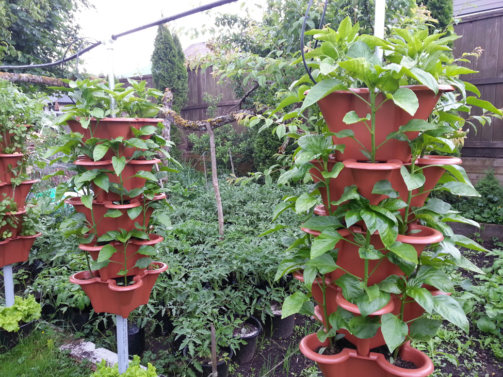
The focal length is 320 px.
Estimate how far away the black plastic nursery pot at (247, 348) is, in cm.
205.5
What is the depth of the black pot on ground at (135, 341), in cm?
213.3
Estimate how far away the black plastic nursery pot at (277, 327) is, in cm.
234.0
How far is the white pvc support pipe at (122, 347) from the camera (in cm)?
151.2
